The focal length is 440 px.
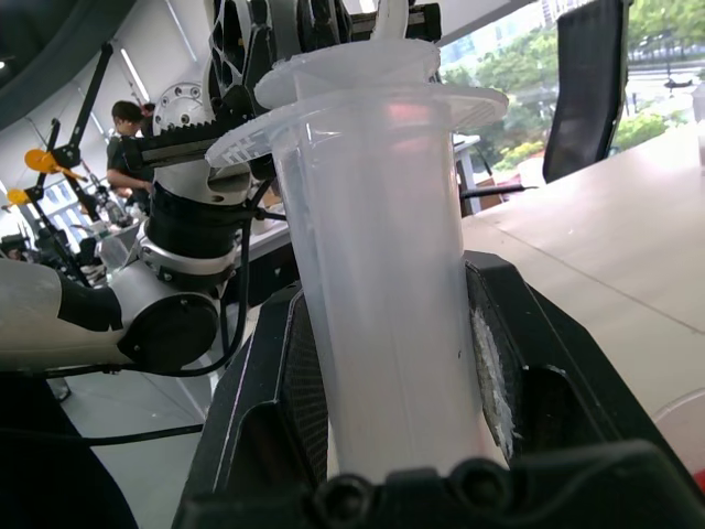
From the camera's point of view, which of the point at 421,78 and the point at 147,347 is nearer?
the point at 421,78

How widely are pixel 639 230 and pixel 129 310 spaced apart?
0.507m

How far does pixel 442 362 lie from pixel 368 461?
0.024 meters

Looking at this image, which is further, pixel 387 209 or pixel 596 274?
pixel 596 274

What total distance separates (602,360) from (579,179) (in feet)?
2.397

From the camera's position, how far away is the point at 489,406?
7.8 cm

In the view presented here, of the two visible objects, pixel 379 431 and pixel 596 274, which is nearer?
pixel 379 431

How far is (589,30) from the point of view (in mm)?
1002

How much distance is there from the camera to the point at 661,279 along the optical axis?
380mm

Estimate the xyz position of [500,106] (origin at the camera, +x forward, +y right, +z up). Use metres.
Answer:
(0.083, 0.030, 0.030)

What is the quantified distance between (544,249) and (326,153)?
1.598 feet

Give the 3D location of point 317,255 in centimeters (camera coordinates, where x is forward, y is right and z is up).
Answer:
(8.0, -0.5, 0.2)

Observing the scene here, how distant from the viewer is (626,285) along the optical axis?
0.387 metres

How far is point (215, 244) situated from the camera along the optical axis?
0.932 feet

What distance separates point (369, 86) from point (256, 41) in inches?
1.83

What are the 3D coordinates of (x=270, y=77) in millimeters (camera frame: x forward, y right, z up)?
(79, -14, 34)

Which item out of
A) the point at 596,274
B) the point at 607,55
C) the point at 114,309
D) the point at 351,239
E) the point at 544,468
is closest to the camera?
the point at 544,468

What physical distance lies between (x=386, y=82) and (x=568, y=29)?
1261 mm

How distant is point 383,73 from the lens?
75mm

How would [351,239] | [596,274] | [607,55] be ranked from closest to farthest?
[351,239] → [596,274] → [607,55]

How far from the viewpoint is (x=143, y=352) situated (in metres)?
0.298

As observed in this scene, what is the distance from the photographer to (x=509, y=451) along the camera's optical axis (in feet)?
0.223

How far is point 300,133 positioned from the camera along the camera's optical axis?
0.247 feet
